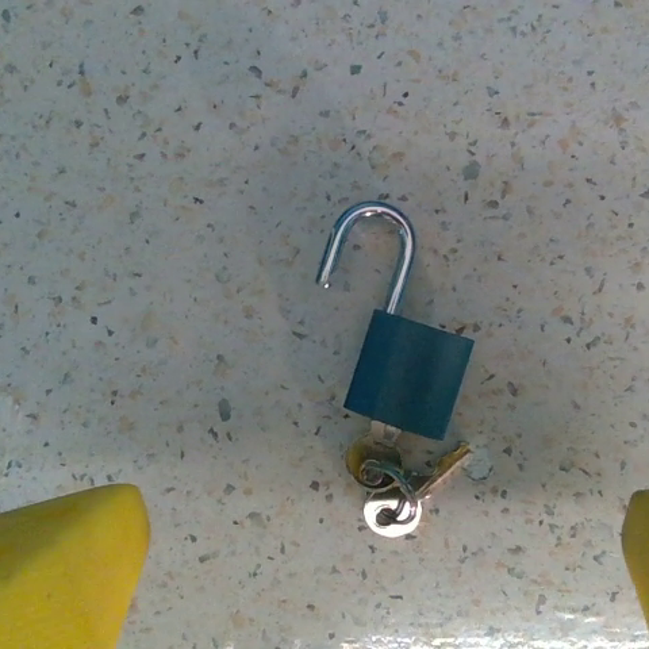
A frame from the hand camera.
Looking from the bottom of the picture upward, is the key at x=396, y=487 seen earlier than the small padlock at x=407, y=375?
a. yes b. no
a

Taking the top-left corner as the origin, which would have the minimum y pixel coordinate, the key at x=396, y=487 or the small padlock at x=407, y=375?
a. the small padlock b. the key
a

